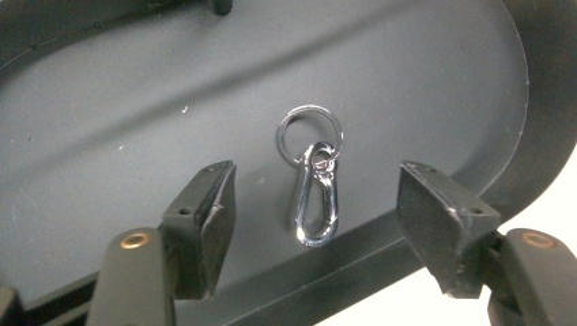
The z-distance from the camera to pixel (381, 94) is six inches.
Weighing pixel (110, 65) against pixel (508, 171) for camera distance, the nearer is pixel (110, 65).
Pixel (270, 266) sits six inches from the camera.
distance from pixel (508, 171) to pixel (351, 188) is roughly three inches
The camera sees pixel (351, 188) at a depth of six inches.
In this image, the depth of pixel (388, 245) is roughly six inches.
